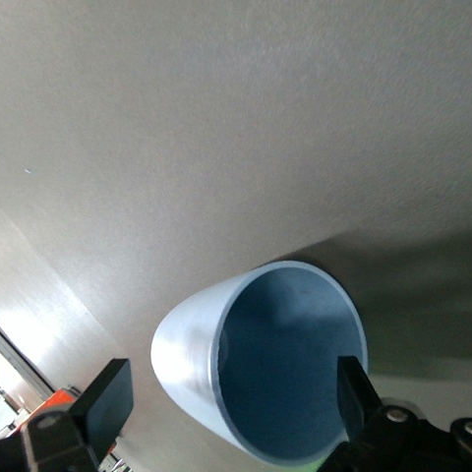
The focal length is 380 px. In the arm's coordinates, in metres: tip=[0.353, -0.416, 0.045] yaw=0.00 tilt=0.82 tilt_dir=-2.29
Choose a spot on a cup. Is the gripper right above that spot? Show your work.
Cup: pixel (266, 379)
Where the gripper would land: (235, 384)
Error right in the image: about -0.001 m
Error up in the image: about -0.031 m
Image right, in the arm's axes = (cos(yaw), sin(yaw)) = (cos(0.00), sin(0.00)) = (1.000, 0.000)
Image up, in the arm's axes = (-sin(yaw), cos(yaw)) = (0.000, 1.000)
Move = error right * image right + error up * image up = -0.001 * (1.000, 0.000) + (-0.031) * (0.000, 1.000) = (-0.001, -0.031) m
Target = tip + move = (0.353, -0.416) + (-0.001, -0.031) = (0.352, -0.447) m
Distance to move = sqrt((-0.001)^2 + (-0.031)^2) = 0.031 m
Lined up (within 0.02 m)? 0.031 >= 0.02, so no
